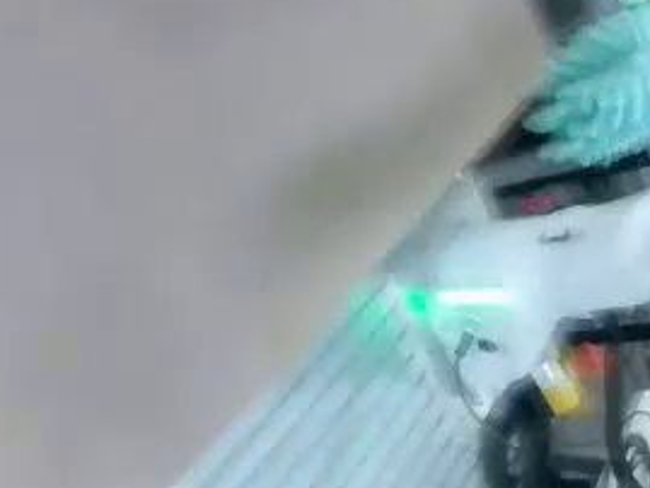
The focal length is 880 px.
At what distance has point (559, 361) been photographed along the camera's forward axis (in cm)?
108.8

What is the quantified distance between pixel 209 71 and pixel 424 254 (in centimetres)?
46.6

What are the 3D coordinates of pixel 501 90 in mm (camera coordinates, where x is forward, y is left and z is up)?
(892, -185, 159)

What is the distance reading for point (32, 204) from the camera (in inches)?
17.62

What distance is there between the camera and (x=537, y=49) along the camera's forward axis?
992mm

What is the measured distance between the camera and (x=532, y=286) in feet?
3.07

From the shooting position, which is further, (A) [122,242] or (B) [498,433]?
(B) [498,433]

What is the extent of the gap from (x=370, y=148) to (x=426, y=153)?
0.08m

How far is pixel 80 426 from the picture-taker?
447mm

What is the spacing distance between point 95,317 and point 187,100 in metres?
0.16

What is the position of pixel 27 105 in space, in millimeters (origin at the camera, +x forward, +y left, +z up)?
(455, 160, 78)

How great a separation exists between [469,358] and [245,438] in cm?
35.3

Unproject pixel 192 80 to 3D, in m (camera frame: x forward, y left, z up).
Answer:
(0.554, 0.084, 0.105)

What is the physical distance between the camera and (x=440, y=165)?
773mm

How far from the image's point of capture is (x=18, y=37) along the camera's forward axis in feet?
1.50

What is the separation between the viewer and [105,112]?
49.7cm

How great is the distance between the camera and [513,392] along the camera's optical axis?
110.6 cm

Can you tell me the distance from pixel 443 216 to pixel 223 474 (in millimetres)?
432

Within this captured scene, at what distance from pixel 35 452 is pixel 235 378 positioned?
15.3 centimetres
